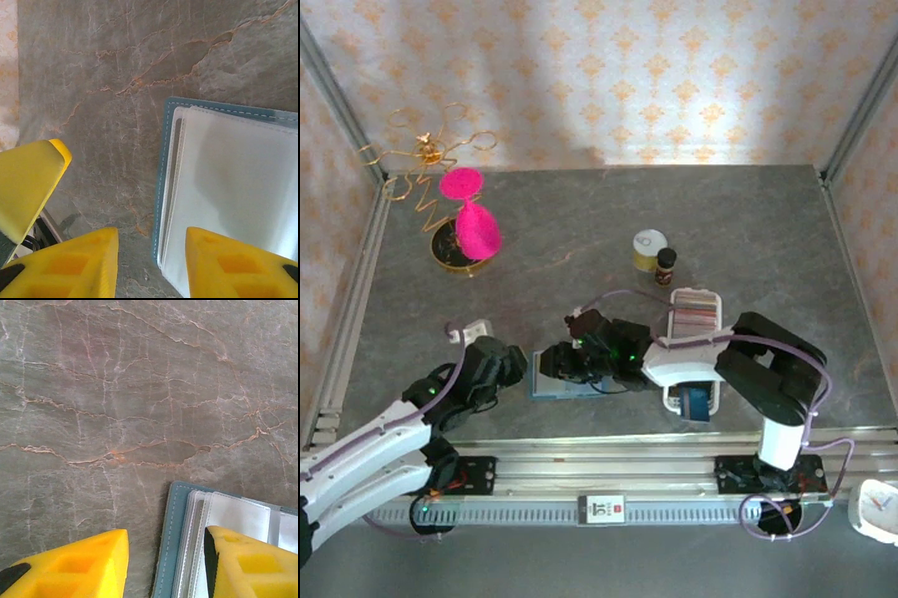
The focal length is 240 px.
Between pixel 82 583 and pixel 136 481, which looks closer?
pixel 82 583

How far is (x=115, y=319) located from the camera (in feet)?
0.534

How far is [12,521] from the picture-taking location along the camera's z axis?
0.121 metres

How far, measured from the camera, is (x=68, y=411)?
5.52 inches

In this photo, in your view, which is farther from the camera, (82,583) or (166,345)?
(166,345)

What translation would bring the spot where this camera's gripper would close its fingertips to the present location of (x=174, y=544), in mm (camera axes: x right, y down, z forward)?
(9, 23, 53)

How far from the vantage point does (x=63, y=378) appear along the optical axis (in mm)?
142

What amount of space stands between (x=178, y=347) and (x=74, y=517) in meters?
0.136

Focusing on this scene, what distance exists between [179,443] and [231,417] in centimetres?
5.4

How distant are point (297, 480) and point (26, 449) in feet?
0.698

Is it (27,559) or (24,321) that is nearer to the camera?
(27,559)

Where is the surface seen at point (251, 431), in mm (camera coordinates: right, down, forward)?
(84, -14, 196)

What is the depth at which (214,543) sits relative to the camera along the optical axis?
0.244 feet

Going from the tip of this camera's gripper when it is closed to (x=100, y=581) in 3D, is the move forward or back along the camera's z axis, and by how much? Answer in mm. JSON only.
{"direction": "back", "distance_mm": 30}

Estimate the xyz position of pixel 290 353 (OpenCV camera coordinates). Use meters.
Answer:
(0.142, -0.096, 0.236)

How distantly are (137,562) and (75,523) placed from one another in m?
0.042

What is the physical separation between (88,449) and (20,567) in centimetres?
8.1

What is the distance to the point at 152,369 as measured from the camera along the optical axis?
168 mm

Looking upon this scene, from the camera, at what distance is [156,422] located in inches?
6.37

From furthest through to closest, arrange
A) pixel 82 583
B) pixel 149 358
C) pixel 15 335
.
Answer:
pixel 149 358, pixel 15 335, pixel 82 583

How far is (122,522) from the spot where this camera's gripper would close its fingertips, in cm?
5.3

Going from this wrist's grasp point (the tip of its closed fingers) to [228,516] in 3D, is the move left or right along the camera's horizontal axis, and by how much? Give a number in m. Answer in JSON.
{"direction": "right", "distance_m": 0.046}

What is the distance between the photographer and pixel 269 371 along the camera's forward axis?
219mm

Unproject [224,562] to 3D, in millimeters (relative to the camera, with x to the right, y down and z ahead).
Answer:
(20, 30, 64)

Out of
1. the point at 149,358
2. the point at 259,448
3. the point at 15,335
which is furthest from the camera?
the point at 259,448

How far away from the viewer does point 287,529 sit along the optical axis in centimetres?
18.2

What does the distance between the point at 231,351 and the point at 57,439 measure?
6.19 inches
